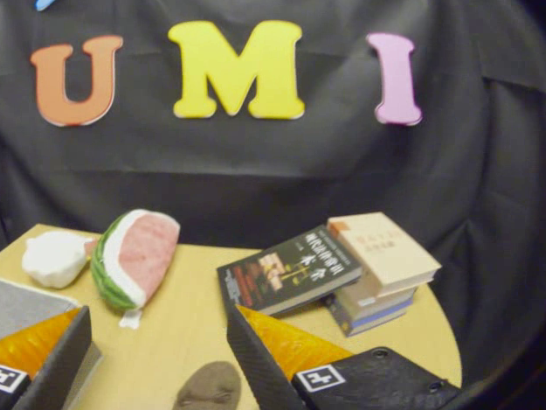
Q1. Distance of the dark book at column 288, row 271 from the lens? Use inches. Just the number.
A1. 21.3

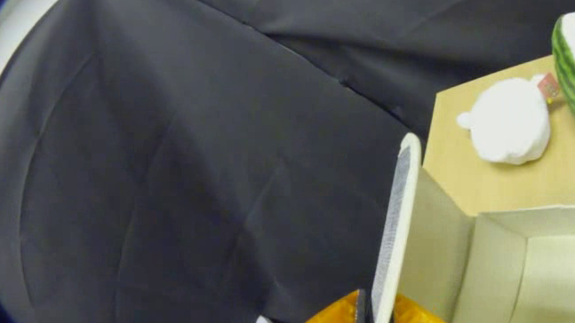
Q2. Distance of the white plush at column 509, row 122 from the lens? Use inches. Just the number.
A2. 13.0

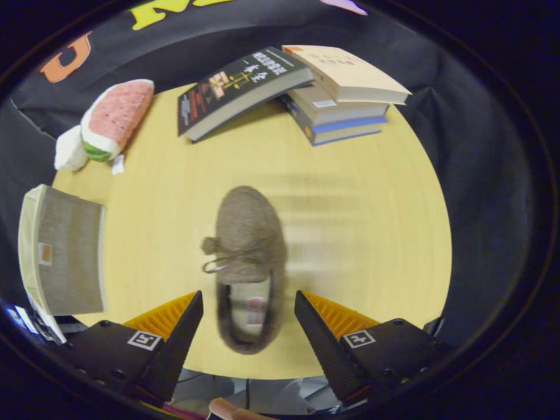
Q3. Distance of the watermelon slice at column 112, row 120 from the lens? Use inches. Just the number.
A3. 9.2

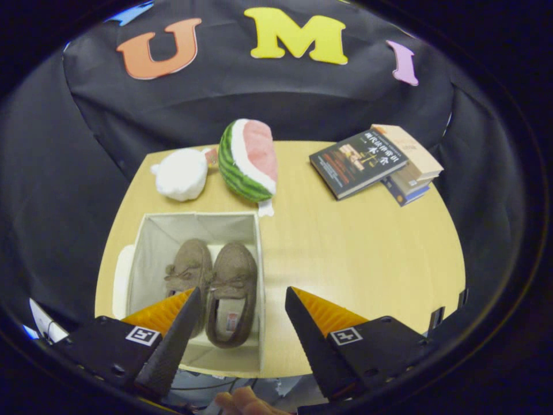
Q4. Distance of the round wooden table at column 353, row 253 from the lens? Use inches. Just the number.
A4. 15.7

